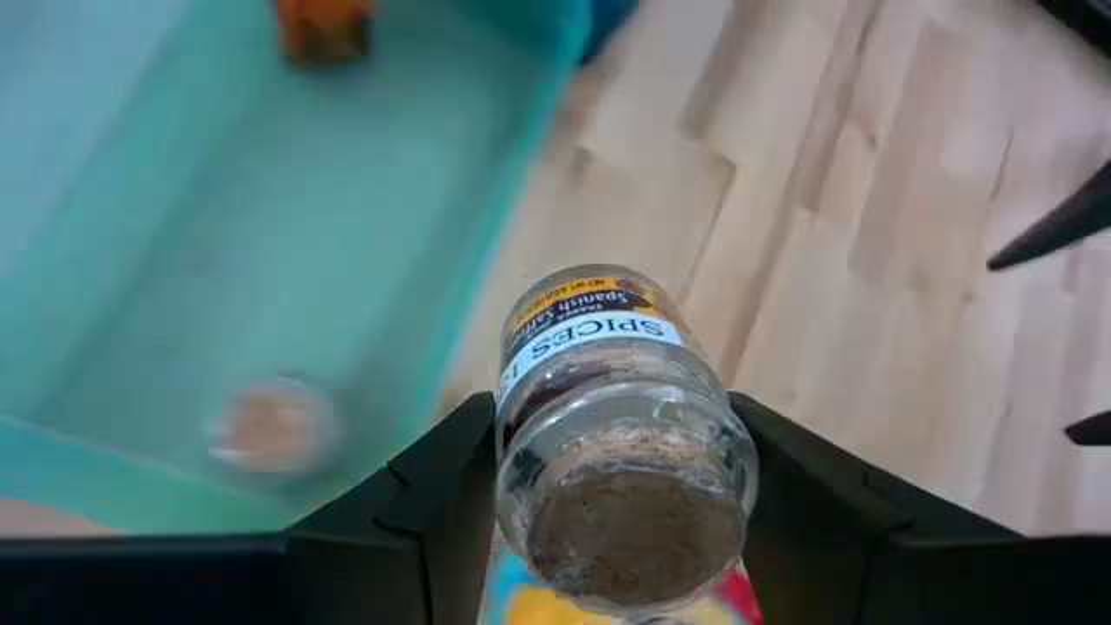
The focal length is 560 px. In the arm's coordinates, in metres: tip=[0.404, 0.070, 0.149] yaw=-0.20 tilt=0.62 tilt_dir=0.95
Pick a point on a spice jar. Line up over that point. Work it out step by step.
Spice jar: pixel (627, 452)
Where the gripper would land: (612, 416)
Offset right in the image ~ -0.012 m (measured in the arm's xy plane; from this camera angle, the point appears right of the landing spot)
Offset up in the image ~ -0.007 m
Image right, in the arm's axes = (cos(yaw), sin(yaw)) = (cos(-0.20), sin(-0.20)) = (0.980, -0.199)
Image up, in the arm's axes = (-sin(yaw), cos(yaw)) = (0.199, 0.980)
Move = offset right * image right + offset up * image up = -0.012 * (0.980, -0.199) + (-0.007) * (0.199, 0.980) = (-0.013, -0.004) m
Goal = tip + move = (0.404, 0.070) + (-0.013, -0.004) = (0.391, 0.066) m
Distance to move = sqrt((-0.013)**2 + (-0.004)**2) = 0.014 m
Lined up to begin with (within 0.02 m)? 0.014 < 0.02, so yes
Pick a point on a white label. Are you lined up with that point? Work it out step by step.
White label: pixel (618, 323)
Where the gripper would land: (612, 416)
Offset right in the image ~ -0.006 m
Offset up in the image ~ 0.014 m
Image right, in the arm's axes = (cos(yaw), sin(yaw)) = (cos(-0.20), sin(-0.20)) = (0.980, -0.199)
Image up, in the arm's axes = (-sin(yaw), cos(yaw)) = (0.199, 0.980)
Move = offset right * image right + offset up * image up = -0.006 * (0.980, -0.199) + 0.014 * (0.199, 0.980) = (-0.003, 0.015) m
Goal = tip + move = (0.404, 0.070) + (-0.003, 0.015) = (0.401, 0.085) m
Distance to move = sqrt((-0.003)**2 + 0.015**2) = 0.015 m
Lined up (within 0.02 m)? 0.015 < 0.02, so yes
